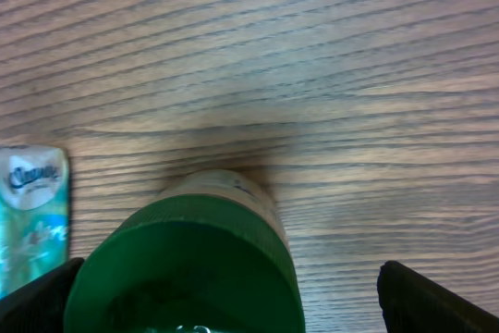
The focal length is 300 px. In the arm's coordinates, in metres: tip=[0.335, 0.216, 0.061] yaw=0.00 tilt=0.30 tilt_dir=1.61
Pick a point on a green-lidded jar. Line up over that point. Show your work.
Green-lidded jar: at (188, 272)
Spot straight below the gripper: (242, 275)
Gap right in the image ≈ -0.012 m
Gap up in the image ≈ 0.013 m
Image right, in the arm's axes = (cos(yaw), sin(yaw)) = (cos(0.00), sin(0.00)) = (1.000, 0.000)
Image up, in the arm's axes = (-sin(yaw), cos(yaw)) = (0.000, 1.000)
Move = gap right × image right + gap up × image up = -0.012 × (1.000, 0.000) + 0.013 × (0.000, 1.000) = (-0.012, 0.013) m
Goal = tip + move = (0.335, 0.216) + (-0.012, 0.013) = (0.323, 0.229) m
Length of the move = √((-0.012)² + 0.013²) = 0.018 m
Lined up to begin with (within 0.02 m)? 0.018 < 0.02, so yes
